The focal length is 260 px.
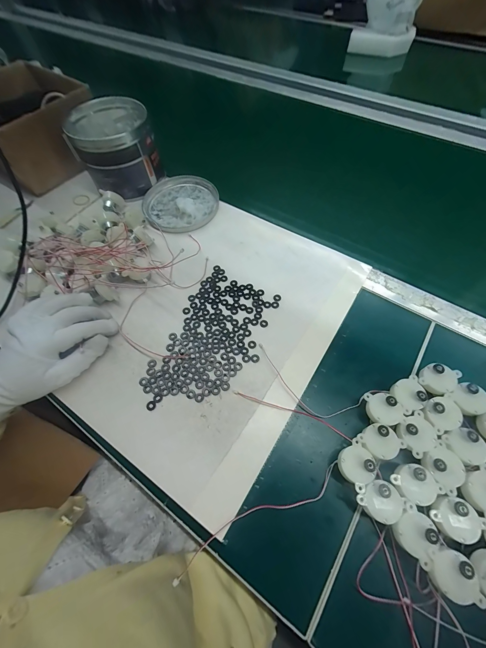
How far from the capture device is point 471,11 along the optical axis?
0.69 m

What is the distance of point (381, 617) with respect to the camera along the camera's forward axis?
0.21 meters

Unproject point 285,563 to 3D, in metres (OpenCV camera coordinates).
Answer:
(0.039, 0.216, 0.231)

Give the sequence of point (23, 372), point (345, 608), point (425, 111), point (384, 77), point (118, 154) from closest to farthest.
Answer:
1. point (345, 608)
2. point (23, 372)
3. point (118, 154)
4. point (425, 111)
5. point (384, 77)

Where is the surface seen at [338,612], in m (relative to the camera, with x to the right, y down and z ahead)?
(0.079, 0.240, 0.213)

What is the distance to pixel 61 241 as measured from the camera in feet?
1.20

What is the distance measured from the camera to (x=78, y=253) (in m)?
0.35

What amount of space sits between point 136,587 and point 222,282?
0.33 meters

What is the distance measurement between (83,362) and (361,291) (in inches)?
14.46

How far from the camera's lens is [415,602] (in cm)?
20.9

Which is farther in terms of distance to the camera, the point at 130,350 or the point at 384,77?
the point at 384,77

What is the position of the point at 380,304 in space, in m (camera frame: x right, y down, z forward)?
(0.188, -0.027, 0.351)

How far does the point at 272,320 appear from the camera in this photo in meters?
0.34

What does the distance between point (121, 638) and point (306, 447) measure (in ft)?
0.65

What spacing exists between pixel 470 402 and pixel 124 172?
54.8 centimetres

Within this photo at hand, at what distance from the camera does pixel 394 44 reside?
0.72 meters

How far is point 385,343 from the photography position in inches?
12.68

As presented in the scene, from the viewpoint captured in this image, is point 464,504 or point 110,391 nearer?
point 464,504

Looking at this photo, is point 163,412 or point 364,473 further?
point 163,412

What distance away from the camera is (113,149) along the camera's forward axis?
38.0 centimetres

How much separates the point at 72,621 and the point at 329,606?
0.20 m

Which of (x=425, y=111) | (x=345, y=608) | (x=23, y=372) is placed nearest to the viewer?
(x=345, y=608)

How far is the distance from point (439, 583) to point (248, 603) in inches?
9.52
